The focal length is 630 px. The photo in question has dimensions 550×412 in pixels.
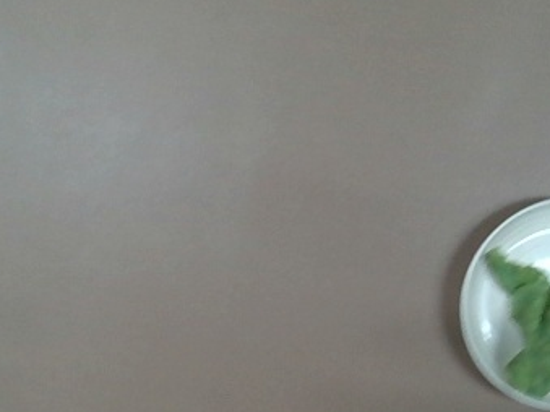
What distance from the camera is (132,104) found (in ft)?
2.009

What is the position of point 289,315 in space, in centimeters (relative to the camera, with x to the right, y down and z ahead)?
(1.4, 10.7, 60.4)

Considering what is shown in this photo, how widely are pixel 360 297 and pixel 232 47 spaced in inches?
10.48

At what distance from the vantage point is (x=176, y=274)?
1.990ft

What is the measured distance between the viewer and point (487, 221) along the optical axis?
0.603 meters

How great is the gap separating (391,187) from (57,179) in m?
0.321

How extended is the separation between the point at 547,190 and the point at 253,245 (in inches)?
11.15

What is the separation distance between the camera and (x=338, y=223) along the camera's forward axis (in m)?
0.606

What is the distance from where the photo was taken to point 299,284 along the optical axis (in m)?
0.605

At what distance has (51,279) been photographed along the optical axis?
0.608 m

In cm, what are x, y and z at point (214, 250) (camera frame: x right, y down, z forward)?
(-5.8, 4.4, 60.7)

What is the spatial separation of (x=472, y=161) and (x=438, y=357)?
19.0 centimetres

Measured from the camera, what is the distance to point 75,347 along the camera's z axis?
606 mm

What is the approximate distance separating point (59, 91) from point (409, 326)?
40.6 centimetres

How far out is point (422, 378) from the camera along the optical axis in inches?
23.61

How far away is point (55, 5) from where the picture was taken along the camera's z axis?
24.26 inches

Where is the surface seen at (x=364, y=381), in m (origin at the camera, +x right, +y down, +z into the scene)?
(0.087, 0.172, 0.600)

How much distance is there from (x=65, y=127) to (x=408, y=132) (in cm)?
32.7
